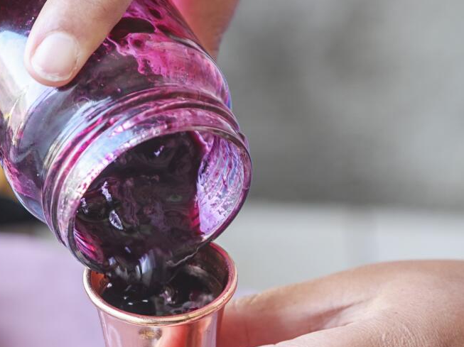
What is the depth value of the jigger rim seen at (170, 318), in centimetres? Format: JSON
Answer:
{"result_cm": 36.1}
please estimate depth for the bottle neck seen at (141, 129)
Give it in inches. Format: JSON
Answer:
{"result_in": 14.0}
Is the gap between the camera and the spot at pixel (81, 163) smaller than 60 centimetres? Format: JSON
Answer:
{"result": true}
